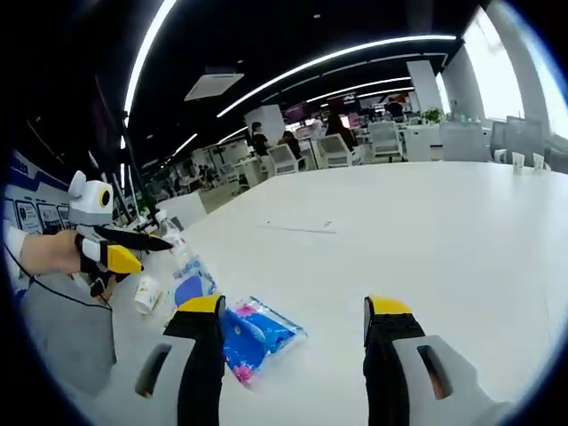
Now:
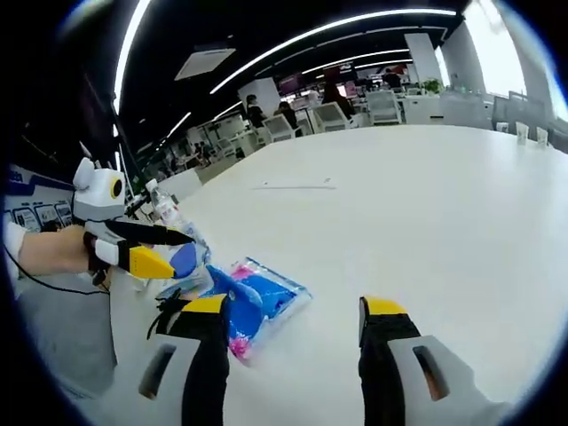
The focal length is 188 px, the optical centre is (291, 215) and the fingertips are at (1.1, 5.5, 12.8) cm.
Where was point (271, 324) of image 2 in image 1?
[273, 357]
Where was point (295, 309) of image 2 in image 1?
[293, 345]
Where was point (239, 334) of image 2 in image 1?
[243, 363]
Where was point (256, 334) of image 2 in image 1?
[259, 365]
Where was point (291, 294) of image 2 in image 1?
[290, 333]
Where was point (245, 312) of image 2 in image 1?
[250, 346]
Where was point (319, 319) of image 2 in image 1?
[313, 355]
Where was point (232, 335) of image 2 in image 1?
[237, 364]
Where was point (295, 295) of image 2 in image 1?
[293, 334]
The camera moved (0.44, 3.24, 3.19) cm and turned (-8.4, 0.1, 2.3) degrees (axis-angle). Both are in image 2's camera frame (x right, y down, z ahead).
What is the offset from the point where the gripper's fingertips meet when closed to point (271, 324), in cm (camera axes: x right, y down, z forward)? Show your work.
Match in image 1: (273, 357)
Lens distortion: too large to triangulate
Estimated depth ≈ 17.8 cm
Right of the camera ≈ -2.2 cm
Down from the camera ≈ 11.8 cm
From the fingertips = (right, down, depth) - fingertips = (-2.2, 11.8, 17.8) - (1.1, 5.5, 12.8) = (-3.3, 6.3, 5.0) cm
Is that point where the fingertips would close? no
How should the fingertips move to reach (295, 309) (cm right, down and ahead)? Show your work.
Match in image 1: (293, 345)
Lens distortion: too large to triangulate
Estimated depth ≈ 18.6 cm
Right of the camera ≈ 0.5 cm
Down from the camera ≈ 10.2 cm
From the fingertips = (right, down, depth) - fingertips = (0.5, 10.2, 18.6) - (1.1, 5.5, 12.8) = (-0.6, 4.7, 5.8) cm
Is that point where the fingertips would close? no
